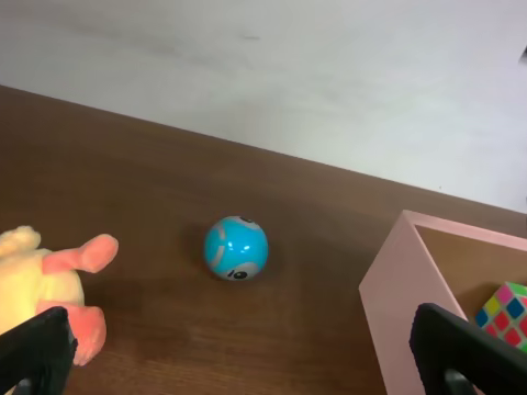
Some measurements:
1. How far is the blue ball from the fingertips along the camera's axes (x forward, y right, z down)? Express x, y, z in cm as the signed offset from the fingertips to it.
[21.5, -0.8, 1.2]
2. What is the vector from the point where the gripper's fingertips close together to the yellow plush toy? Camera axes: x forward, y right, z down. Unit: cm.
[12.6, -14.0, 1.8]
